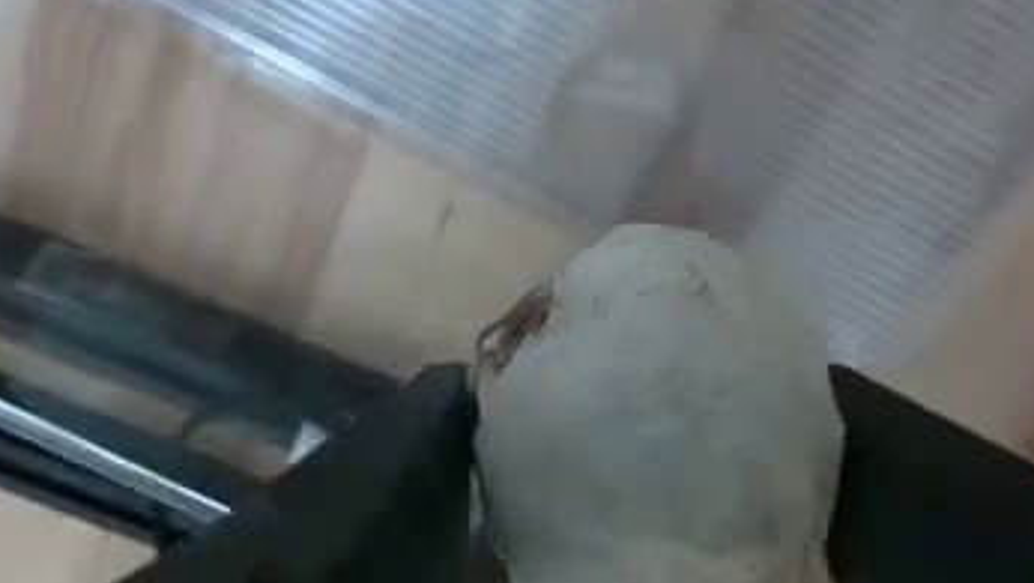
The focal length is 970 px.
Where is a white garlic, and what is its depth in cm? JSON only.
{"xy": [658, 458], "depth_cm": 8.7}
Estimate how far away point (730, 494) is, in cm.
8.7
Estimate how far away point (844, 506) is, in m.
0.09
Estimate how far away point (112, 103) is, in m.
0.23
